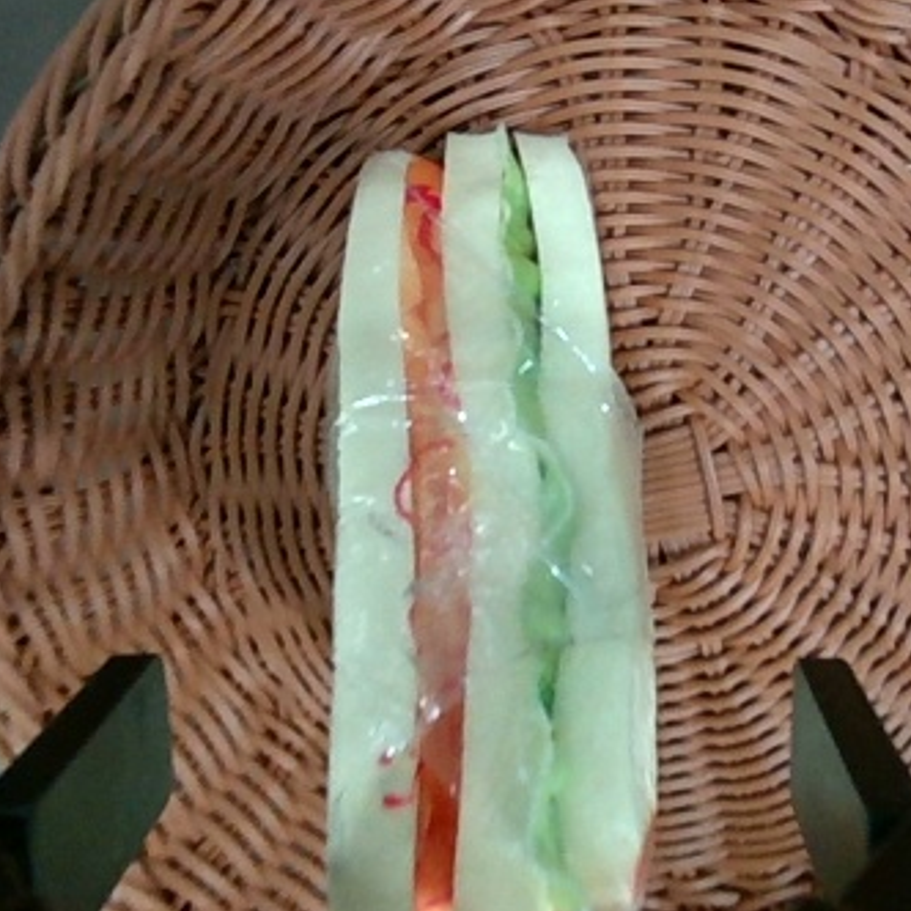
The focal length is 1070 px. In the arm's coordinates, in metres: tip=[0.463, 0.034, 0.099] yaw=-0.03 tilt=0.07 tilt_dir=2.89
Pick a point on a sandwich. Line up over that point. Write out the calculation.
Sandwich: pixel (489, 596)
Going straight down, the gripper lands at: (488, 673)
Gap right in the picture ~ 0.000 m
Gap up in the picture ~ 0.011 m
Picture right, in the arm's axes = (cos(yaw), sin(yaw)) = (cos(-0.03), sin(-0.03)) = (1.000, -0.030)
Picture up, in the arm's axes = (-sin(yaw), cos(yaw)) = (0.030, 1.000)
Move = gap right * picture right + gap up * picture up = 0.000 * (1.000, -0.030) + 0.011 * (0.030, 1.000) = (0.000, 0.011) m
New position = tip + move = (0.463, 0.034) + (0.000, 0.011) = (0.463, 0.045) m
Length of the move = sqrt(0.000**2 + 0.011**2) = 0.011 m
Lined up before the move (within 0.02 m)? 0.011 < 0.02, so yes
